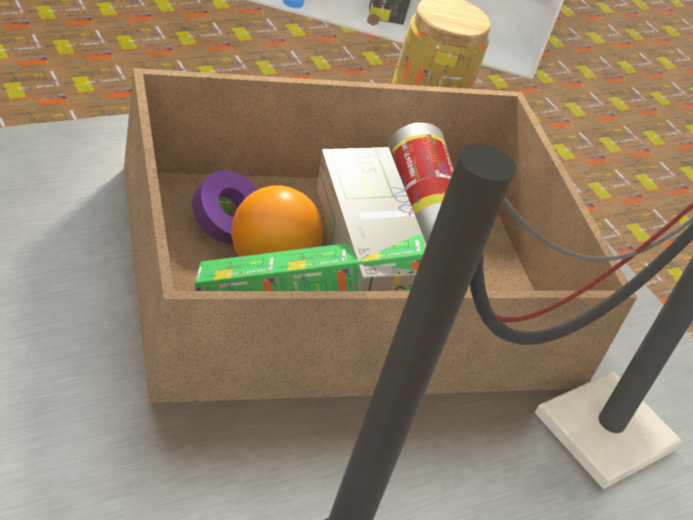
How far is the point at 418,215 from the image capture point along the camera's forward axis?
0.967 meters

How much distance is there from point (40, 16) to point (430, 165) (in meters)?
1.979

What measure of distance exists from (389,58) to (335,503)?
7.573 feet

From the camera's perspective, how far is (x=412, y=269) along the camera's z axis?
88.6cm

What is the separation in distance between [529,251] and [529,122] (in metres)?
0.131

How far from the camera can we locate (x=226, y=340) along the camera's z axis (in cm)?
82.9

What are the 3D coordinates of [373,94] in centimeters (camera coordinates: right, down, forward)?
(2.7, -16.5, 106.1)

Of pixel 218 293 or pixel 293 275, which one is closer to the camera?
pixel 218 293

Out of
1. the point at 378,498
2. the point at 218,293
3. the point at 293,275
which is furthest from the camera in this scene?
the point at 293,275

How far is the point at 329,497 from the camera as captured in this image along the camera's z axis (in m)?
0.832

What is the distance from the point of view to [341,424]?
0.888 metres

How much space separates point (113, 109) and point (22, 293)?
5.343ft

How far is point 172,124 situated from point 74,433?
342mm

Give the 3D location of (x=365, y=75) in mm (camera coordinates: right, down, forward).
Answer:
(49, -489, 2825)

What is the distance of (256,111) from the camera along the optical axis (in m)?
1.045

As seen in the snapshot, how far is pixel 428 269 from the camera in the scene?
573 mm

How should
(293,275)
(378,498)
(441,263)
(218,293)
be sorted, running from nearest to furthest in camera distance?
(441,263), (378,498), (218,293), (293,275)

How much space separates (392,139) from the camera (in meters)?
1.029

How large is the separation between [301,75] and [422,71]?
65.28 inches

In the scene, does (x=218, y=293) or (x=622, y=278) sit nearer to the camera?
(x=218, y=293)

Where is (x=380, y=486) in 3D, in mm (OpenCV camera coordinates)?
(22, 148, 696)

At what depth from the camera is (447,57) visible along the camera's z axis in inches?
43.96
